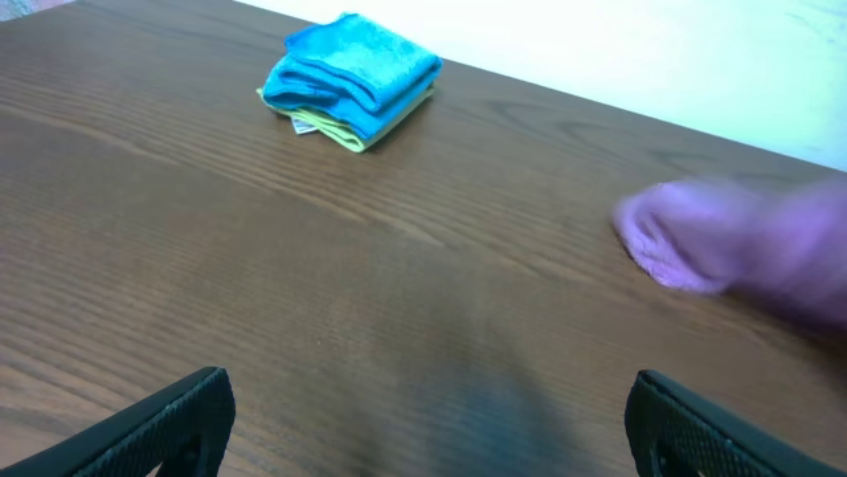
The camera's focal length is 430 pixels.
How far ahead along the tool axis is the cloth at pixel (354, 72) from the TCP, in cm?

30.6

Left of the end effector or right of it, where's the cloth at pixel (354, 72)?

left

